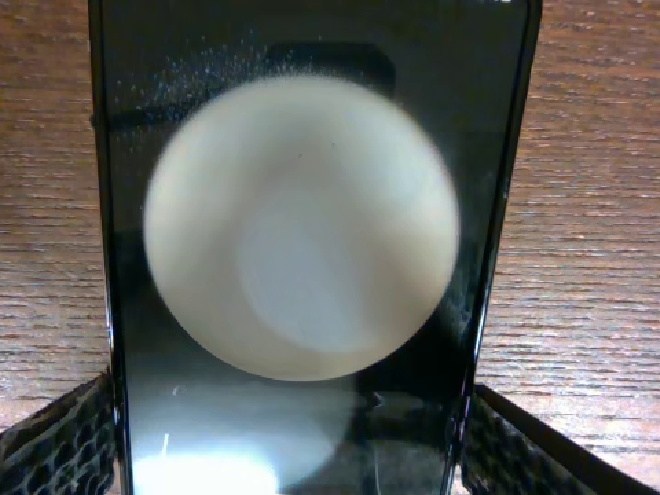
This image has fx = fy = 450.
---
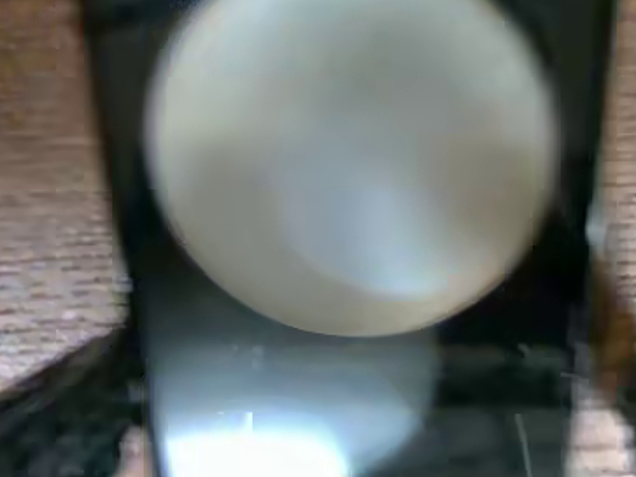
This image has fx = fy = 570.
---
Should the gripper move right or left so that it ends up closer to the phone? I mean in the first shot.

left

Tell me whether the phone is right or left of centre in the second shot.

right

